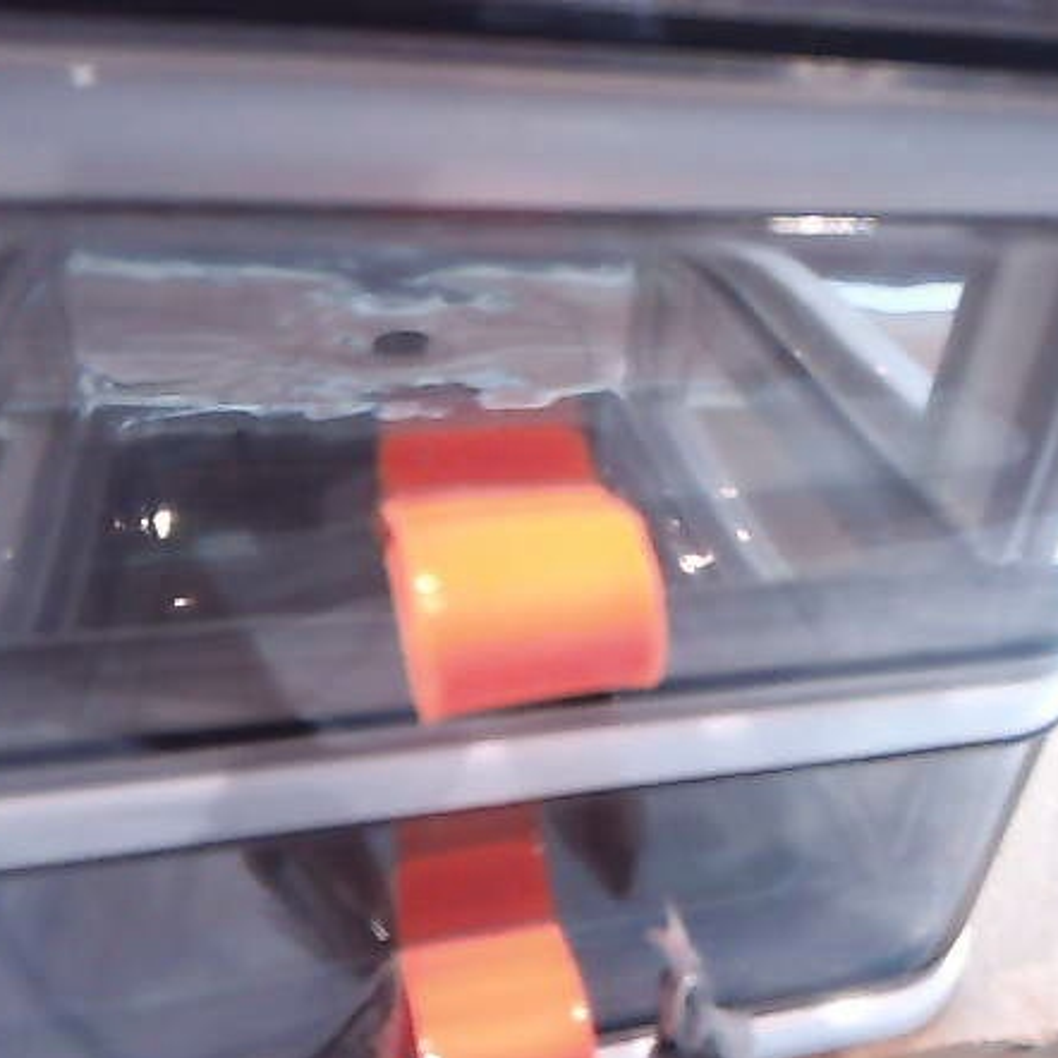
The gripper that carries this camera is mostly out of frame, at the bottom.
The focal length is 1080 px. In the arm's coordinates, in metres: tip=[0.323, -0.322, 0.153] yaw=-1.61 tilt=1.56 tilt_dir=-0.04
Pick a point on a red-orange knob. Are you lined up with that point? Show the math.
Red-orange knob: at (489, 1018)
Where the gripper would land if lowered vertically: (534, 1012)
Offset right in the picture ~ -0.003 m
Offset up in the picture ~ 0.001 m
Picture right, in the arm's axes = (cos(yaw), sin(yaw)) = (cos(-1.61), sin(-1.61)) = (-0.039, -0.999)
Picture up, in the arm's axes = (-sin(yaw), cos(yaw)) = (0.999, -0.039)
Move = offset right * picture right + offset up * picture up = -0.003 * (-0.039, -0.999) + 0.001 * (0.999, -0.039) = (0.001, 0.003) m
Goal = tip + move = (0.323, -0.322) + (0.001, 0.003) = (0.324, -0.319) m
Distance to move = sqrt(0.001**2 + 0.003**2) = 0.003 m
Lined up (within 0.02 m)? 0.003 < 0.02, so yes
